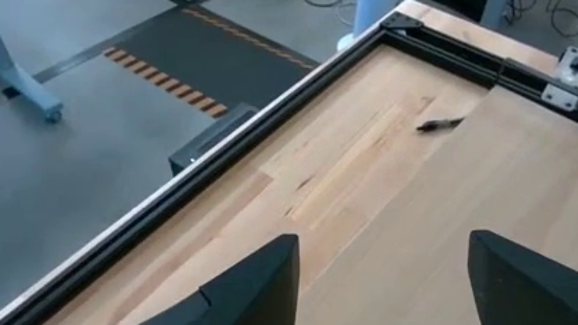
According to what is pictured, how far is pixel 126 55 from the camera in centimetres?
206.7

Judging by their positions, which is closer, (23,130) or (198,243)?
(198,243)

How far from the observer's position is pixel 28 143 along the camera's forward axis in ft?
5.61

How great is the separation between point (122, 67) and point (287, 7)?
87.3 cm

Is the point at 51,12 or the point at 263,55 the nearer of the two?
the point at 263,55

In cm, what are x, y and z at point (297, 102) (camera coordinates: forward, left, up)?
(66.8, -1.4, 8.7)

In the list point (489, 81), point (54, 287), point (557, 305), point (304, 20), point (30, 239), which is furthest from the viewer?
point (304, 20)

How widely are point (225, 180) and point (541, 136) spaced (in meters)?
0.36

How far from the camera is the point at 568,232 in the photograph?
348 mm

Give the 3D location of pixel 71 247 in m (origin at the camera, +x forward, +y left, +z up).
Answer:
(1.417, 0.638, -0.254)

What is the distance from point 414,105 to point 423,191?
33.3 centimetres

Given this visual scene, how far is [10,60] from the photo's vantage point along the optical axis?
185.0 cm

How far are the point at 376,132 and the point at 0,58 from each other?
1708 millimetres

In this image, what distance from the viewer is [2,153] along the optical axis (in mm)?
1677

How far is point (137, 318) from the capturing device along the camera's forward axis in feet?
1.49

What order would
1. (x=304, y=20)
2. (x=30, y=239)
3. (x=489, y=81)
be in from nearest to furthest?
(x=489, y=81)
(x=30, y=239)
(x=304, y=20)

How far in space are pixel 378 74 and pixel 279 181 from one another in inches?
10.93

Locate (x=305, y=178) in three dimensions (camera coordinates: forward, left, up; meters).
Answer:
(0.578, -0.023, -0.021)

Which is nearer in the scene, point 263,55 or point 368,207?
point 368,207

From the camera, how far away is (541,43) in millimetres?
2064

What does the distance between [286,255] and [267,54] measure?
2.06 metres

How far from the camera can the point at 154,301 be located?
18.36 inches

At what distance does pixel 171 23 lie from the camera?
224.4cm
